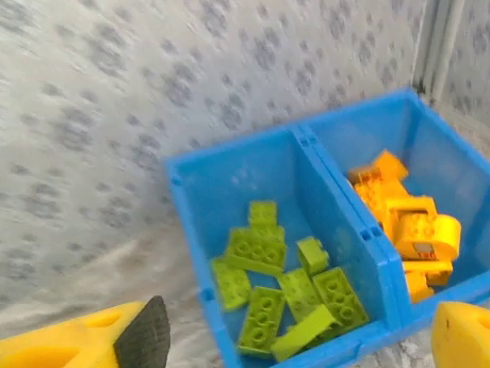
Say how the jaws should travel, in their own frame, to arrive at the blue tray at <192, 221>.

3.8 inches left, 5.5 inches down, 10.2 inches forward.

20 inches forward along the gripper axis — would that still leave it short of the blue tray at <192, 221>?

No.

